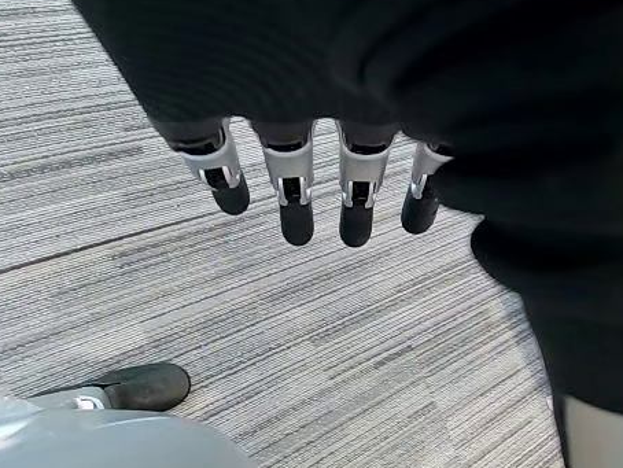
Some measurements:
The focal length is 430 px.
> Between pixel (190, 264) and pixel (354, 153), which is at greater depth?
(A) pixel (354, 153) (B) pixel (190, 264)
(B)
> Guess how far pixel (316, 358) is from the lens.
(A) 211 millimeters (B) 584 millimeters (C) 351 millimeters
(B)
> What's the range from the camera to pixel (0, 154)?
(A) 518 millimeters (B) 788 millimeters
(A)
> Distance of pixel (556, 465) relative to pixel (354, 153)?
(A) 808 millimeters (B) 439 millimeters
(A)
> Report the point-to-point distance between pixel (328, 454) and pixel (316, 358).
(A) 133 millimeters (B) 91 millimeters
(A)
> distance from camera to pixel (172, 435)?
(A) 322 millimeters (B) 213 millimeters
(B)
